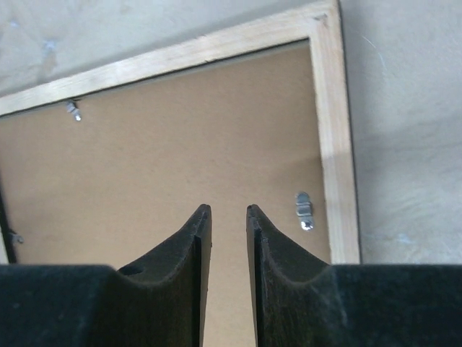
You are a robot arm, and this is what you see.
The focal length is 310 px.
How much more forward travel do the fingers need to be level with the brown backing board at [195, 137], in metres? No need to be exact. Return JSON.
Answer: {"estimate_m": 0.07}
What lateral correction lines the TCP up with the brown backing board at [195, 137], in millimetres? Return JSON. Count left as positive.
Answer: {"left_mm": 22}
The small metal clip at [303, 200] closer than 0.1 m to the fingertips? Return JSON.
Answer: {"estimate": true}
